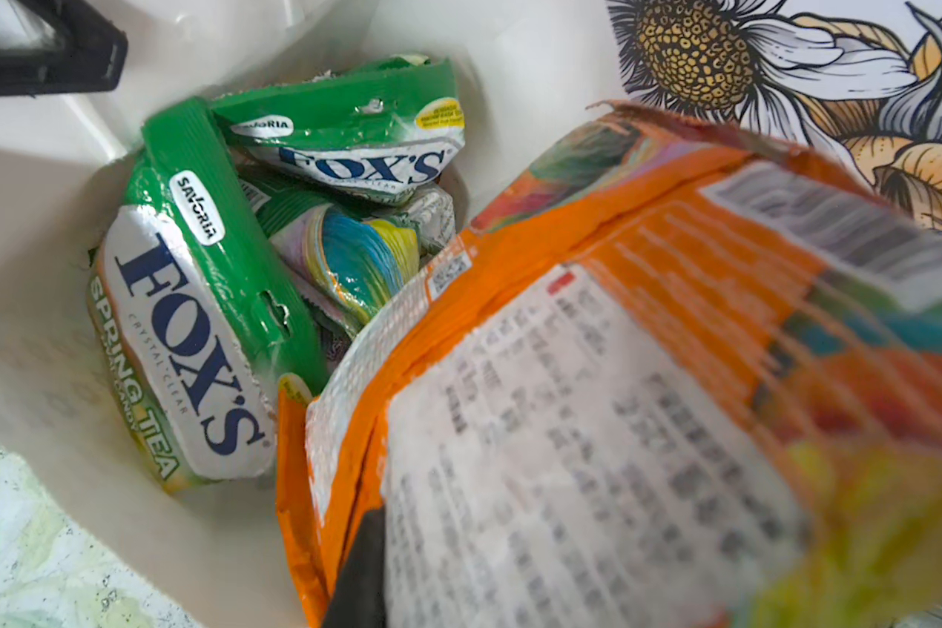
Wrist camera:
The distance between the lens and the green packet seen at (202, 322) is 17.6 centimeters.
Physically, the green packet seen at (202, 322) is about 10.7 centimeters in length.
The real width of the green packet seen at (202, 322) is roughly 7.3 centimeters.
